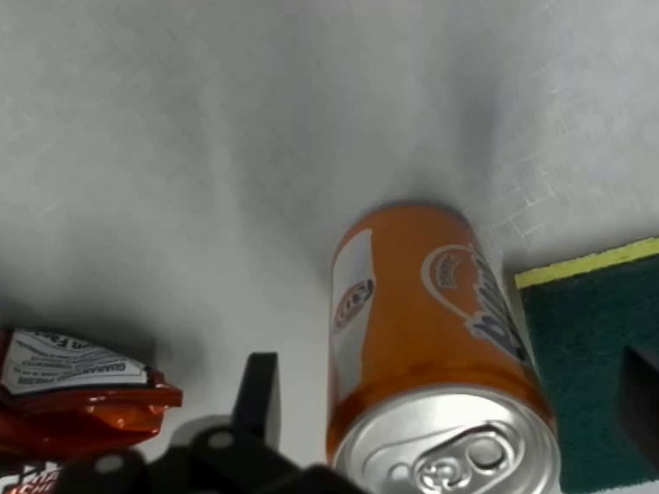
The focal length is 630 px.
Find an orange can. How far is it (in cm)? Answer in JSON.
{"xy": [442, 421], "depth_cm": 14.3}
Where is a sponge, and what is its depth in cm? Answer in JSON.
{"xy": [641, 296], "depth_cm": 22.6}
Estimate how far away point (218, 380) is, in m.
0.26
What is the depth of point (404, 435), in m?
0.14
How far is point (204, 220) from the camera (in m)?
0.22
